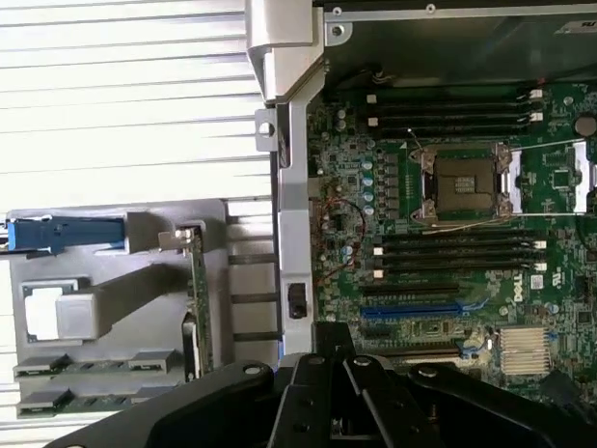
Q: Report the depth value at the socket located at [464, 182].
A: 0.354m.
Q: Which of point [182, 210] and the cpu located at [65, 316] is at the front, depth-wise?
A: The cpu located at [65, 316].
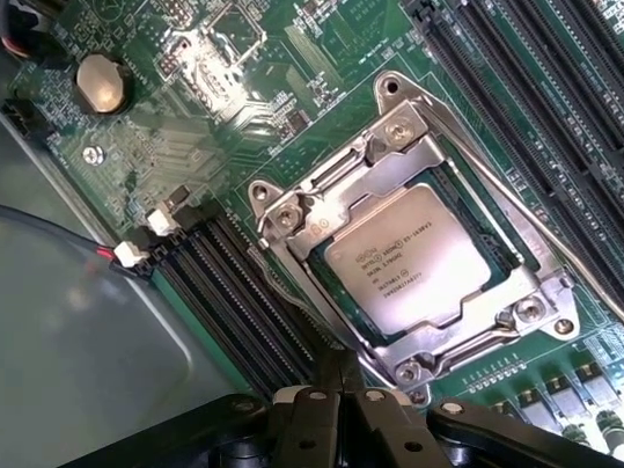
Q: Report the depth value at the green motherboard located at [162, 156].
A: 0.171m.
Q: Which of point [552, 371] and point [586, 59] is at the front, depth-wise?
A: Point [586, 59].
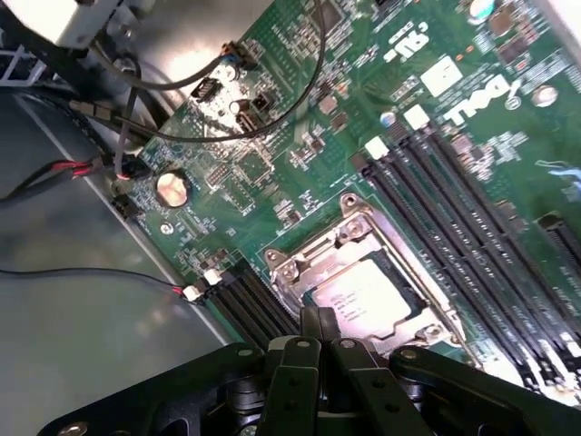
Q: Report the depth value at the green motherboard located at [272, 154].
A: 0.191m.
Q: Which of point [444, 343] and point [29, 416] is at the front, depth-wise?
A: Point [29, 416].
